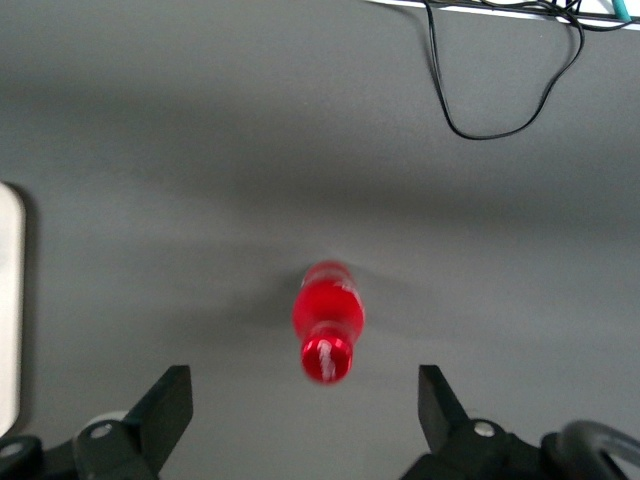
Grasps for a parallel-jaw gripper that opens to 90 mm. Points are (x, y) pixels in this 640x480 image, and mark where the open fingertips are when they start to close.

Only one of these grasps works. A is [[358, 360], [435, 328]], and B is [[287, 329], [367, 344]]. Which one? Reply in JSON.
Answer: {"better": "B", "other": "finger_hits_object"}

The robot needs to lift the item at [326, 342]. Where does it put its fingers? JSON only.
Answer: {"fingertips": [[283, 331], [372, 330]]}

